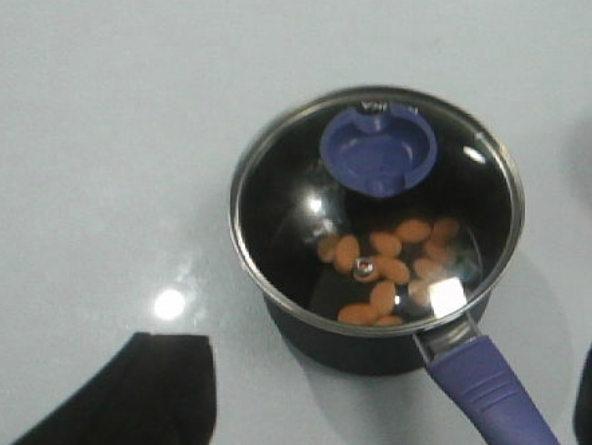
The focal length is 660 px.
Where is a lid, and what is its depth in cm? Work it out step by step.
Position in the image: (354, 248)
Opposite edges: (231, 211), (523, 211)
Apparent size = 523 − 231 = 292 px
Real size ≈ 16.9 cm
Depth = focal length × real size ÷ apparent size = 660 × 16.9 ÷ 292 = 38.2 cm
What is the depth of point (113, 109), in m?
0.533
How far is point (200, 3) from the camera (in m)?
0.602
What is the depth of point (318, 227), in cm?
39.6
